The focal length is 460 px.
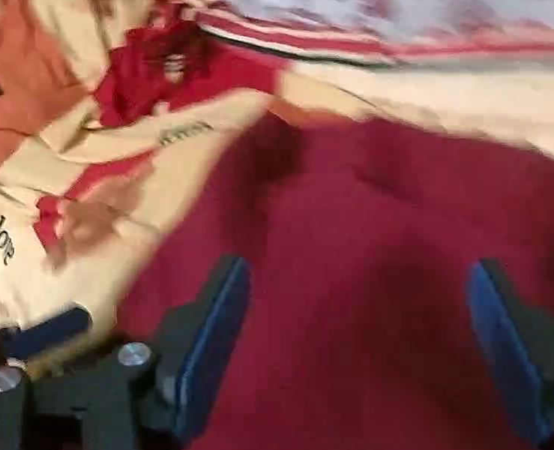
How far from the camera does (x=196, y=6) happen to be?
0.383m

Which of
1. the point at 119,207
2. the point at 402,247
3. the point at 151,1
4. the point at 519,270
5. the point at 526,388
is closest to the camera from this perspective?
the point at 526,388

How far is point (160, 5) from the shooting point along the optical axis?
0.431 m

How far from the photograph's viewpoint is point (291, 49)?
0.365m

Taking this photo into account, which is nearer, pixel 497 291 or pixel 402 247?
pixel 497 291

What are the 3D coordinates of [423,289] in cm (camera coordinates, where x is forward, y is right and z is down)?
(20.5, 6.7, 3.2)

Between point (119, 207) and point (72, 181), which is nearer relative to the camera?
point (119, 207)

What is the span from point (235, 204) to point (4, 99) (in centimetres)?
32.8

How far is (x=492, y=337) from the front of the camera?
3.80 inches

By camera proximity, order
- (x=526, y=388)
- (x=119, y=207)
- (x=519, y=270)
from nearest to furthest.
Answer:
(x=526, y=388) < (x=519, y=270) < (x=119, y=207)

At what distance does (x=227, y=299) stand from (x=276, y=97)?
0.258m

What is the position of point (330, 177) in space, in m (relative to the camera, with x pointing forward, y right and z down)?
(0.258, 0.030, -0.027)

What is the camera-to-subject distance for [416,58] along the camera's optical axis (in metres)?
0.296

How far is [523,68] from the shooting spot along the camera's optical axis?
0.822 ft

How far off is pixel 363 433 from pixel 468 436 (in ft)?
0.143

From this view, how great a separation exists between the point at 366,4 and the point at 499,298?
28.9 cm

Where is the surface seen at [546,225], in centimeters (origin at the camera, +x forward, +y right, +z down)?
(19.9, 13.2, 0.4)

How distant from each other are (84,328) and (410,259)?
0.609 feet

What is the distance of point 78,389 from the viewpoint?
8.1cm

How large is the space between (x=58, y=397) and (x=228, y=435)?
5.32 inches

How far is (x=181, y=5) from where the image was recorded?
0.419m

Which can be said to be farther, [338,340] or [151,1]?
[151,1]

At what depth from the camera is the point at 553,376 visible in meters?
0.070
